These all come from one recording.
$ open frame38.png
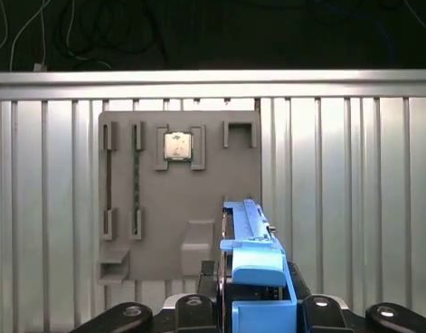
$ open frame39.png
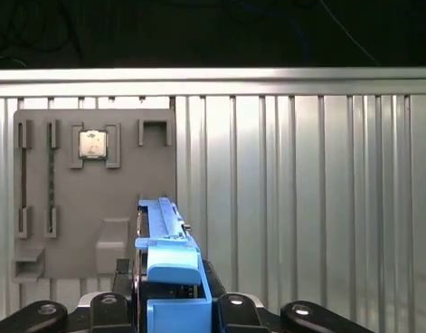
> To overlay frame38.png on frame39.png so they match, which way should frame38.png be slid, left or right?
left
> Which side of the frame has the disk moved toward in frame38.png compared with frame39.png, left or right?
right
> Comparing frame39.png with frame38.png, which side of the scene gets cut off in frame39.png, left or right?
left
